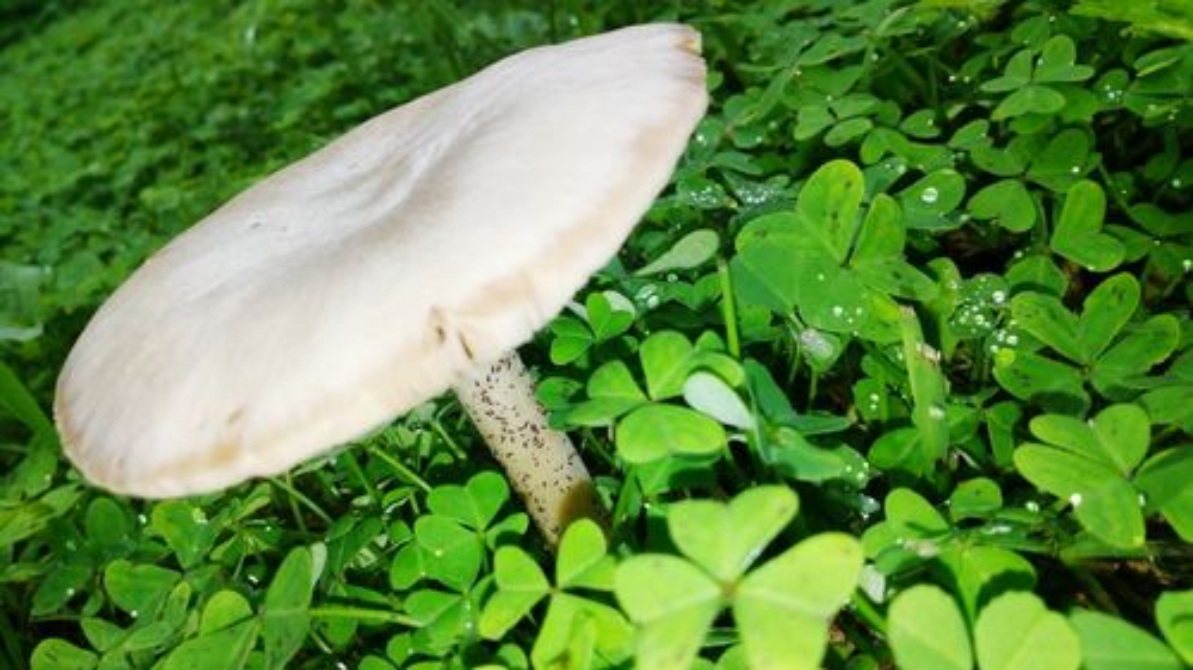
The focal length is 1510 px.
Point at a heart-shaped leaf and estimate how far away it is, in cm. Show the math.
Pixel: (731, 528)
Opposite edges: (678, 547), (798, 504)
Apparent span = sqrt((798 - 678)^2 + (547 - 504)^2) = 127 px
Physical span ≈ 1.4 cm
Distance = focal length * physical span / apparent span = 1510 * 1.4 / 127 = 16.6 cm
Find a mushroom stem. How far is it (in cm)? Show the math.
Pixel: (528, 447)
Opposite edges: (480, 368), (573, 518)
Apparent span = sqrt((573 - 480)^2 + (518 - 368)^2) = 176 px
Physical span ≈ 2.5 cm
Distance = focal length * physical span / apparent span = 1510 * 2.5 / 176 = 21.4 cm
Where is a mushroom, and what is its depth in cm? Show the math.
Pixel: (390, 277)
Opposite edges: (75, 463), (705, 91)
Apparent span = sqrt((705 - 75)^2 + (463 - 91)^2) = 732 px
Physical span ≈ 8.6 cm
Distance = focal length * physical span / apparent span = 1510 * 8.6 / 732 = 17.7 cm
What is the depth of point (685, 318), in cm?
23.0
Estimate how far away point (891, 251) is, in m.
0.21
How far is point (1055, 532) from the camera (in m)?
0.18
